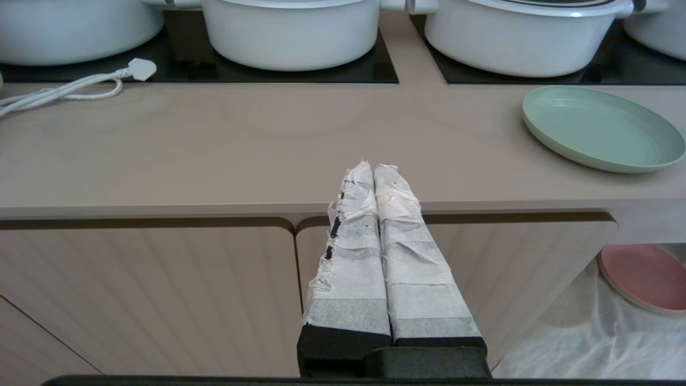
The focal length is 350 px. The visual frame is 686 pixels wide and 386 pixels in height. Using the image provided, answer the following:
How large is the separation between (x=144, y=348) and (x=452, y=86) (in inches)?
25.47

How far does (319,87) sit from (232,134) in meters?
0.163

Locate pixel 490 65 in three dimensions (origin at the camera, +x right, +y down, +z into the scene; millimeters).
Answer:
(244, -223, 580)

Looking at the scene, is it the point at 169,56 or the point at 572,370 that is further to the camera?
the point at 572,370

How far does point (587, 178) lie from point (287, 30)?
441 millimetres

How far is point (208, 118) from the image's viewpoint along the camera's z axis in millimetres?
457

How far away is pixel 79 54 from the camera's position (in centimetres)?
52.8

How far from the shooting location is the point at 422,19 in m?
0.750

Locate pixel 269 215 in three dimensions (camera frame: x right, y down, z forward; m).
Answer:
(-0.078, 0.018, 0.364)

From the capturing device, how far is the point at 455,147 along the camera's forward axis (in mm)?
446

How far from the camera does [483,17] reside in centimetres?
54.1

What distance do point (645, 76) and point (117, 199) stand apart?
0.837 m

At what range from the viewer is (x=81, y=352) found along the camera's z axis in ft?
1.772

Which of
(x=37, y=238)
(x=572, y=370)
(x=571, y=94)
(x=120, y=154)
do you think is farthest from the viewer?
(x=572, y=370)

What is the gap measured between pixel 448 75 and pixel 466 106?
9.5 centimetres

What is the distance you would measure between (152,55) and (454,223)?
544 millimetres

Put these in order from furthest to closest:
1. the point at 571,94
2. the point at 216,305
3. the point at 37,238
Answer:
the point at 571,94
the point at 216,305
the point at 37,238

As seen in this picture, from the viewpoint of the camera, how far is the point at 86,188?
355 millimetres

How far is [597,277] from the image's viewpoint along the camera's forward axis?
31.77 inches

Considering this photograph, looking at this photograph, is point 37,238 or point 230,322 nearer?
point 37,238

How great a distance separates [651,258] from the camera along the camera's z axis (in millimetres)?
846

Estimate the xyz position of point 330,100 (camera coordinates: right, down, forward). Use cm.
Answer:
(-2.0, -14.2, 50.6)

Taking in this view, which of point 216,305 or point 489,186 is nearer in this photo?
point 489,186
